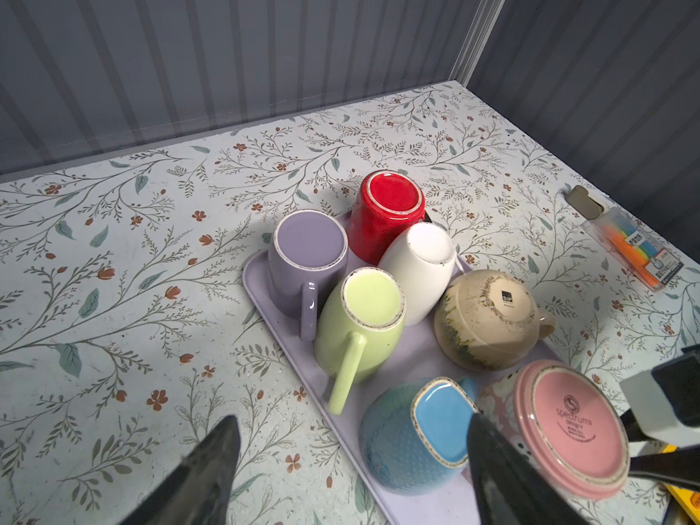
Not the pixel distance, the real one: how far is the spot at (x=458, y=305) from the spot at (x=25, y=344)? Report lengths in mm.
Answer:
approx. 416 mm
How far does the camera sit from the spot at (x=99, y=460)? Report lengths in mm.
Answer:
approx. 243 mm
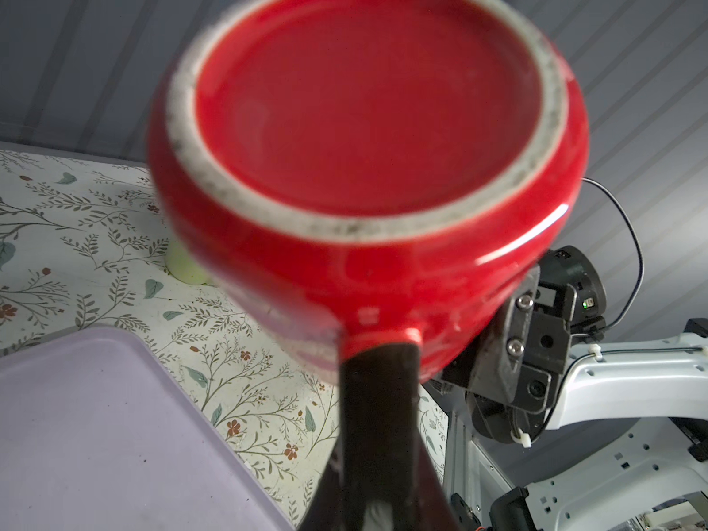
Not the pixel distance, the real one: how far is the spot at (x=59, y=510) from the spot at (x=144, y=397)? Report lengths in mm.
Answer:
approx. 87 mm
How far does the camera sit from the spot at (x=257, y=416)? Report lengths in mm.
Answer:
approx. 366 mm
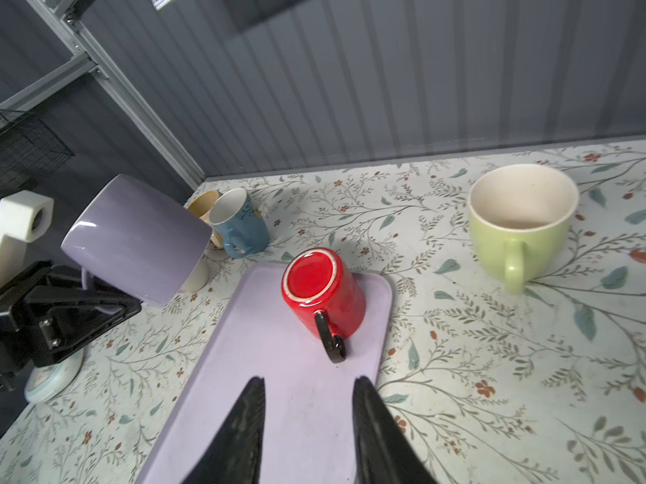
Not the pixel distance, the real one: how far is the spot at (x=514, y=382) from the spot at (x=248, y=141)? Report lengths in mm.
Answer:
approx. 668 mm
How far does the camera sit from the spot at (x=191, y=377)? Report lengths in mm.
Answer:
approx. 399 mm
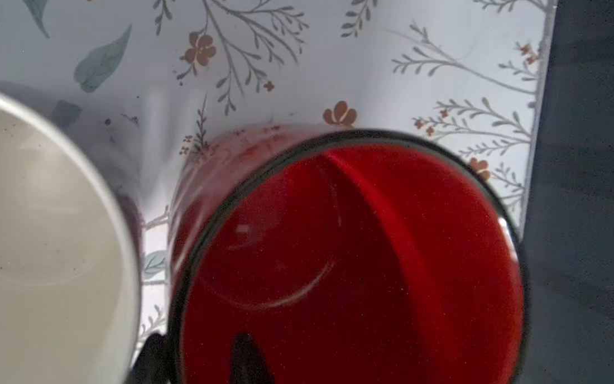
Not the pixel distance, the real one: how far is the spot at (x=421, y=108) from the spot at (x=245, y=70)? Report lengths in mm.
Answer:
approx. 85 mm
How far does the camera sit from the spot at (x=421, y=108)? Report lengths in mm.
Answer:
approx. 193 mm
